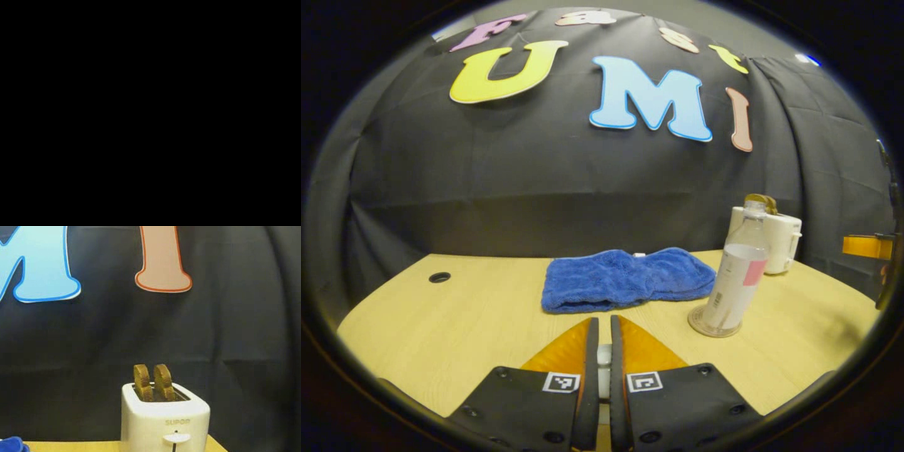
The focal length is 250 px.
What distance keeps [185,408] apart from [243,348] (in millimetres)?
379

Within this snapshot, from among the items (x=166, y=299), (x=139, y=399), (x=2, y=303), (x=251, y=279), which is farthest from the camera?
(x=251, y=279)

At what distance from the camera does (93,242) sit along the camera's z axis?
1.738 feet

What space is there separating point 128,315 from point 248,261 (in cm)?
42.0

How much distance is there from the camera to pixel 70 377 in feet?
1.682

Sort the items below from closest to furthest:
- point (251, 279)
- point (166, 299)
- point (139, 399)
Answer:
1. point (139, 399)
2. point (166, 299)
3. point (251, 279)

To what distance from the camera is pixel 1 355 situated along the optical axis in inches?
18.33

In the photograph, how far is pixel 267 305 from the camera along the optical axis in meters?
0.657

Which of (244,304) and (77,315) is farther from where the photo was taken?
(244,304)

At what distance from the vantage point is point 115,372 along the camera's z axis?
1.776ft

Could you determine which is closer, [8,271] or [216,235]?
[8,271]

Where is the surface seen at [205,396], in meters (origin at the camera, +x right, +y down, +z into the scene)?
(0.145, 0.160, 0.597)

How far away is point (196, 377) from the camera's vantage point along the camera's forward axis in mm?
595

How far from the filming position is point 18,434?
47.7 centimetres

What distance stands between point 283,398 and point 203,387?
0.294m

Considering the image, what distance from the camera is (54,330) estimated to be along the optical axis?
501 mm

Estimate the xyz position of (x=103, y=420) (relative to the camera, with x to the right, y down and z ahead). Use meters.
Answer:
(-0.107, 0.218, 0.533)

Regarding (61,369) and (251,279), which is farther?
(251,279)

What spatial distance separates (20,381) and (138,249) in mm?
455

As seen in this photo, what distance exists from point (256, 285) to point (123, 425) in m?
0.567

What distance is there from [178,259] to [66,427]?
0.548 meters

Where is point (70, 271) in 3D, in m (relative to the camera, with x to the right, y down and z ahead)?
(-0.167, -0.181, 0.511)

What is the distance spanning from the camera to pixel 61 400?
0.507 m
